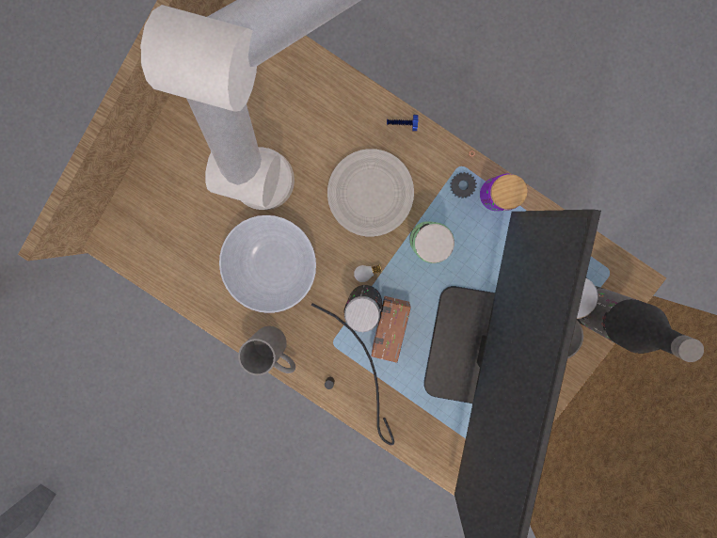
the bulb located at [366, 272] / the plate located at [370, 192] distance (millimeters) = 150
the plate located at [370, 192] depth from viewpoint (millimeters) = 898
the surface at [328, 12] camera depth (millimeters) = 569
proximity winner the surface at [547, 491] vs the bulb located at [366, 272] = bulb located at [366, 272]
